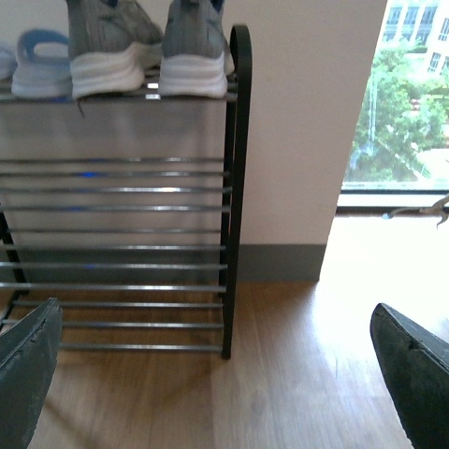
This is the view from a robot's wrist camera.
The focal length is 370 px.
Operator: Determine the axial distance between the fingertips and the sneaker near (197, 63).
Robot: ~37.0 cm
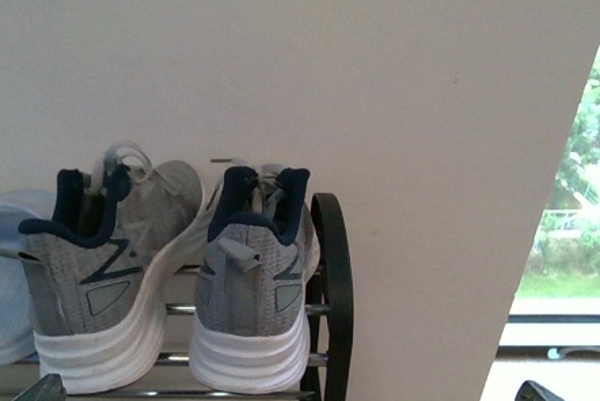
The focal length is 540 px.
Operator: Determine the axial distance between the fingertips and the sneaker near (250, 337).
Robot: ~20.4 cm
